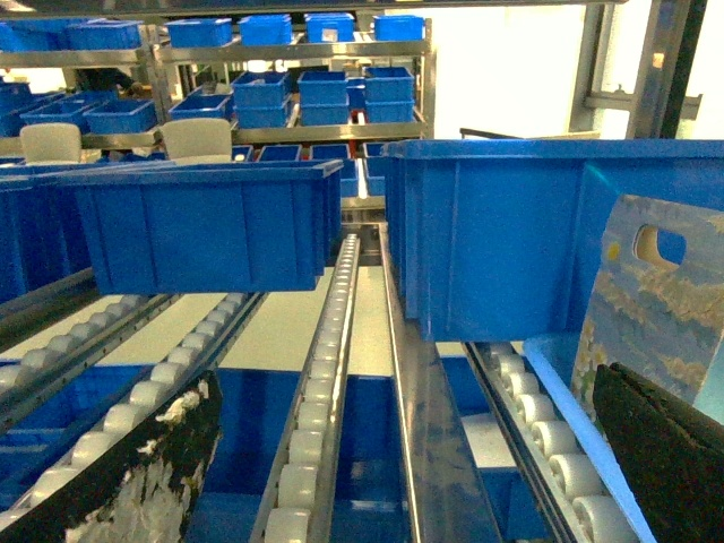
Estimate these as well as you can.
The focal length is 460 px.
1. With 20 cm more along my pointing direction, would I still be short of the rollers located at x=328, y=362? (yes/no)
Yes.
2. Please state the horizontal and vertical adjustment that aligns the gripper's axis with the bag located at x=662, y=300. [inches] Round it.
To line the gripper up with the bag located at x=662, y=300 in its own frame, it should move 6 in to the right and 2 in down.
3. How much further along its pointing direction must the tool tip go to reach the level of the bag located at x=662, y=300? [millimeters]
119 mm.
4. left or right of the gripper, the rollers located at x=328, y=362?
Hmm, left.
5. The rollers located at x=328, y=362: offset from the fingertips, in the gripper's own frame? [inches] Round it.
It's 2 in to the left, 9 in down and 10 in forward in the gripper's frame.
